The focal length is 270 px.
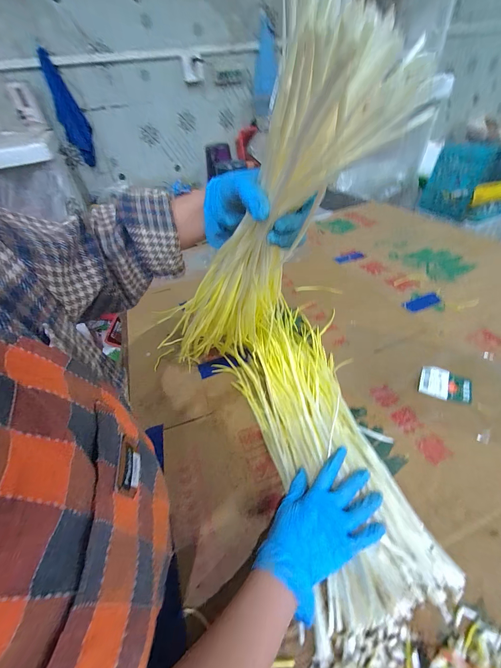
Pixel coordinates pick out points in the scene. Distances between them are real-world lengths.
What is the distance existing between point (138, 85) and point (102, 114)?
0.634 feet

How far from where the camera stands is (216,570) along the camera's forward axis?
33.9 cm

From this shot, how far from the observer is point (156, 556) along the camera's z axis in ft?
0.749

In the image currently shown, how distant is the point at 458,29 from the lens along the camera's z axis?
158.7cm

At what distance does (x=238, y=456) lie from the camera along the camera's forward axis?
0.436m

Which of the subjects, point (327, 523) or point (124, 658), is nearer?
point (124, 658)

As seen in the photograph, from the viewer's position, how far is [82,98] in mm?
1084

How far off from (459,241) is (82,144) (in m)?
1.523

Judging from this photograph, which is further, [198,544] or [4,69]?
[4,69]

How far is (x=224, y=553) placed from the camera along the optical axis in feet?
1.153

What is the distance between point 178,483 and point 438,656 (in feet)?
1.130

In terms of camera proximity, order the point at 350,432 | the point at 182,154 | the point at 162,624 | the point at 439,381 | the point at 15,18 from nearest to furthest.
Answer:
the point at 162,624 < the point at 350,432 < the point at 439,381 < the point at 15,18 < the point at 182,154

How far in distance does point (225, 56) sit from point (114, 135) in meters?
0.603

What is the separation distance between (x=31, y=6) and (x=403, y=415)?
160.6 cm

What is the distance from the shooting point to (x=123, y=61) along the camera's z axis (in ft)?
3.430

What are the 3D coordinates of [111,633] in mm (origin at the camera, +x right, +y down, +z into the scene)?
(-81, 174, 155)

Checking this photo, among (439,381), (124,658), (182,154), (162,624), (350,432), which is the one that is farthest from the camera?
(182,154)

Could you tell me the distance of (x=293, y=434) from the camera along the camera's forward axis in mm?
432

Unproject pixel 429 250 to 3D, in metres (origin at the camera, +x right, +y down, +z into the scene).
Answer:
(0.589, -0.275, 0.881)

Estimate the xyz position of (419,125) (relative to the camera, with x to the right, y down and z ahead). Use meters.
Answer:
(0.935, -1.154, 1.481)

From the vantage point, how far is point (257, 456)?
436mm

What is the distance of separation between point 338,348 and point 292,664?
469mm
